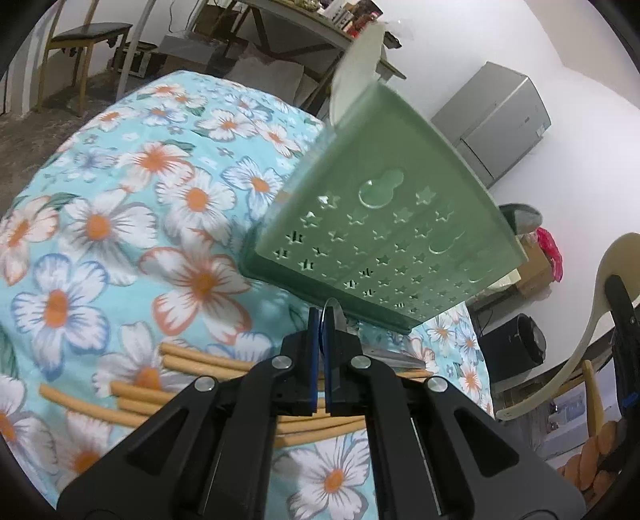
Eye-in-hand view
The distance separating the green star-punched basket seen at (380, 224) and the white spoon seen at (356, 68) is roughly 8.0 cm.
In the depth comparison of pixel (199, 153) and the green star-punched basket seen at (380, 224), the closer one is the green star-punched basket seen at (380, 224).
The range from the camera to the white spoon seen at (356, 68) is 8.1 cm.
Going straight from the thin metal utensil seen at (335, 309) to pixel (264, 84) covers 140.1 cm.
In this image, the depth of the thin metal utensil seen at (335, 309) is roughly 12.3 cm.
Pixel (173, 331) lies at roughly 10.6 cm from the camera.
